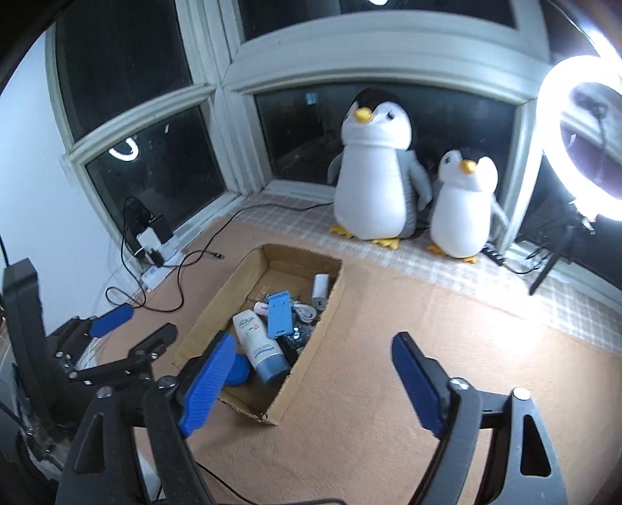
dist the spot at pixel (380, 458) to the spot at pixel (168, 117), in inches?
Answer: approx 31.9 in
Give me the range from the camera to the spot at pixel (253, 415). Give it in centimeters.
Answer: Estimated at 22.4 cm.
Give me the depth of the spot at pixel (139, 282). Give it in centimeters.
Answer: About 48.1 cm from the camera.
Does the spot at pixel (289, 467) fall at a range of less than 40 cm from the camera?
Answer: yep
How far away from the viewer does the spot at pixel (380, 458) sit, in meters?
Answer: The camera is 0.216 m from the spot at pixel (380, 458).
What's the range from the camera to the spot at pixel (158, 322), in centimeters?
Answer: 41.2 cm, roughly.
